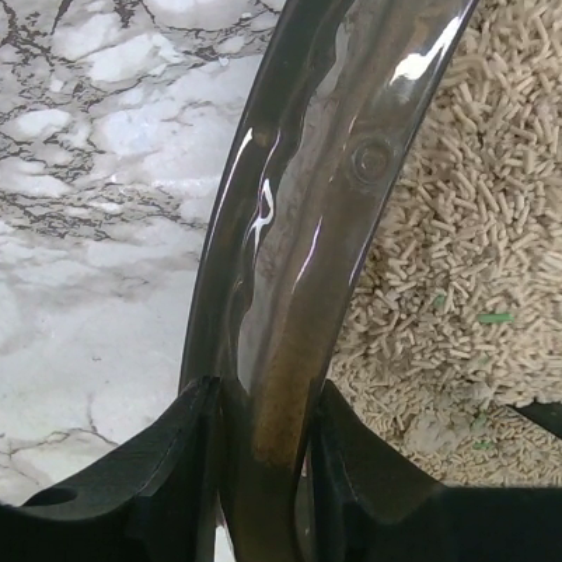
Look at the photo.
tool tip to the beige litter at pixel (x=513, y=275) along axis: 5.9 centimetres
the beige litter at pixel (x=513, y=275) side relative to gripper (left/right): right
